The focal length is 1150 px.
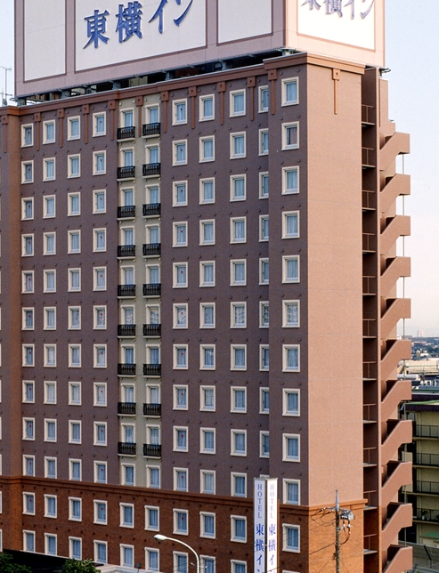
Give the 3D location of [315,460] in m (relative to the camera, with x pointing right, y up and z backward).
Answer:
(5.90, -10.69, -70.95)

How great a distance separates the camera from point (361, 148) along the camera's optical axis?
246ft

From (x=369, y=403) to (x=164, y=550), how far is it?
55.9ft

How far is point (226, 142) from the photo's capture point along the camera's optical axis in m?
76.0

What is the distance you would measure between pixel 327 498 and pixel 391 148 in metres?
23.9

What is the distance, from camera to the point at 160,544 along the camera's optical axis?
78.0 meters

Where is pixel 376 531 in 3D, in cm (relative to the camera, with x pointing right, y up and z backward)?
(1029, -1611, -7607)

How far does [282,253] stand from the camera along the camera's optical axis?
72.3 m

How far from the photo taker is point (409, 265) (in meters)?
79.0

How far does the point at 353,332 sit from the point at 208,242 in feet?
37.5

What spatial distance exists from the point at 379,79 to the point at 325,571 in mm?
31944

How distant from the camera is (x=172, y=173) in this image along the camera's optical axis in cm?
7861

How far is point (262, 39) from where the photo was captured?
243ft

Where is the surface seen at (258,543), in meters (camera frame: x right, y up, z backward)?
(2.36, -15.53, -69.83)

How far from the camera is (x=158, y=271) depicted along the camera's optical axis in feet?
261

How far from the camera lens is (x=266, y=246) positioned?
74.0 meters

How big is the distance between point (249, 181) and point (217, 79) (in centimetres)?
745

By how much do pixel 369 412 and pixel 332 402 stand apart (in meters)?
5.13
